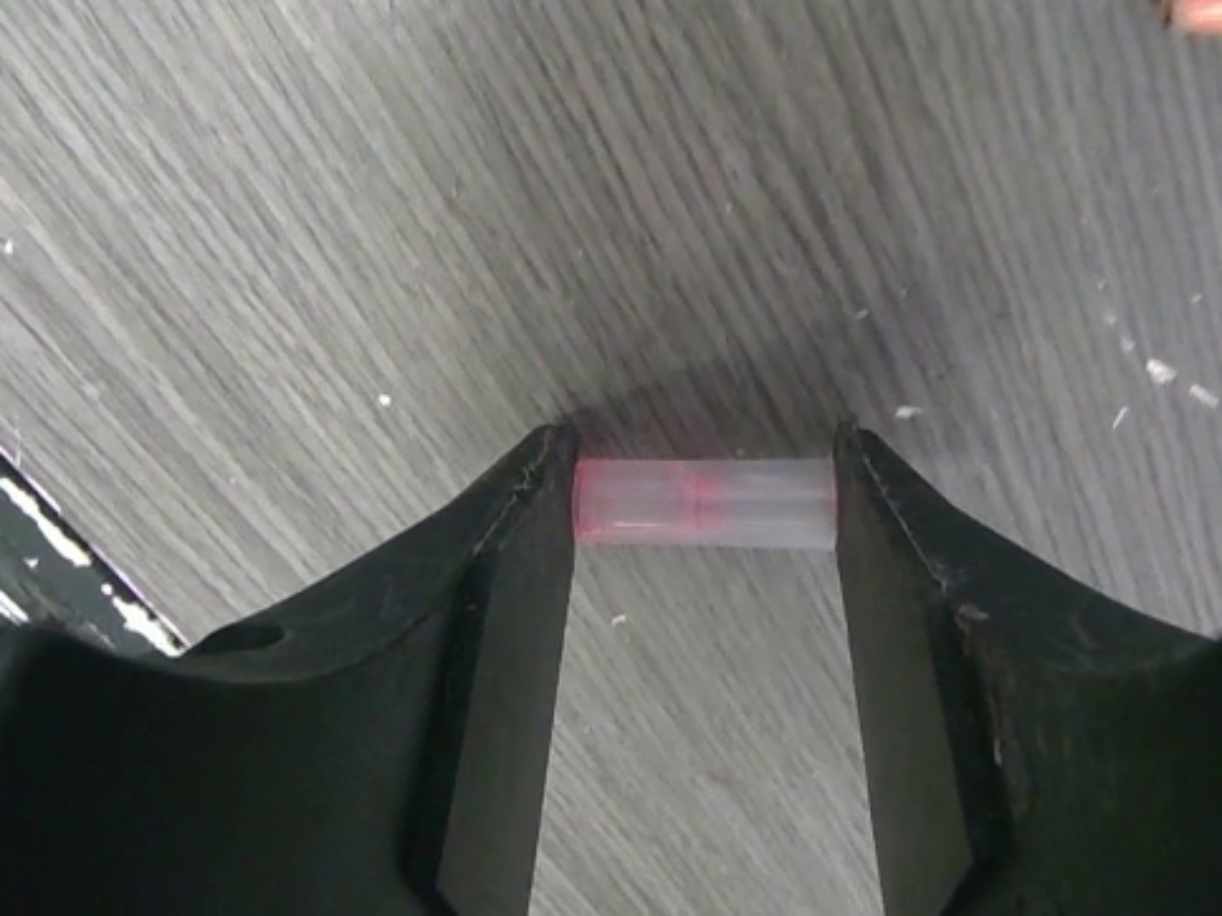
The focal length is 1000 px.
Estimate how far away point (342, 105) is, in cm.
12.5
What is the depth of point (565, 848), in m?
0.20
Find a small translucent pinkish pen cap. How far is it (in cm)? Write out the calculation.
Location: (745, 504)
Opposite edges: (705, 461), (705, 545)
Size in the image = 545 - 461 = 84 px
Physical size ≈ 1.2 cm
Distance from the camera = focal length · physical size / size in the image = 1000 · 1.2 / 84 = 14.3 cm
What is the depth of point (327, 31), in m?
0.12
